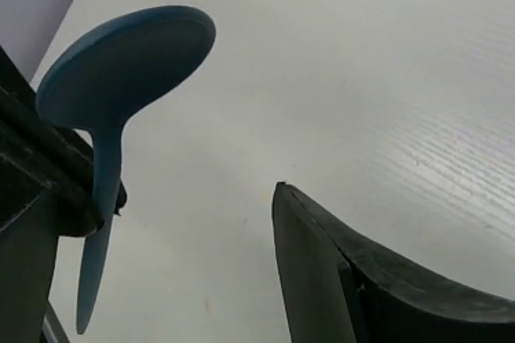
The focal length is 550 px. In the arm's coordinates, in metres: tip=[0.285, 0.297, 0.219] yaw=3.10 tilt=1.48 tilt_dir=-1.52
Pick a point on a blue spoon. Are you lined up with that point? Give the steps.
Blue spoon: at (124, 64)
Spot straight below the gripper: (448, 315)
Offset right in the picture ≈ 0.025 m (measured in the arm's xy plane; from this camera angle, the point appears left of the landing spot)
Offset up in the picture ≈ 0.012 m
Picture right, in the arm's axes = (cos(yaw), sin(yaw)) = (cos(3.10), sin(3.10)) = (-0.999, 0.042)
Picture up, in the arm's axes = (-sin(yaw), cos(yaw)) = (-0.042, -0.999)
Move = offset right × picture right + offset up × picture up = 0.025 × (-0.999, 0.042) + 0.012 × (-0.042, -0.999) = (-0.025, -0.011) m
New position = tip + move = (0.285, 0.297) + (-0.025, -0.011) = (0.260, 0.286) m
Length of the move = √((-0.025)² + (-0.011)²) = 0.027 m
Lined up (within 0.02 m)? 0.027 ≥ 0.02, so no
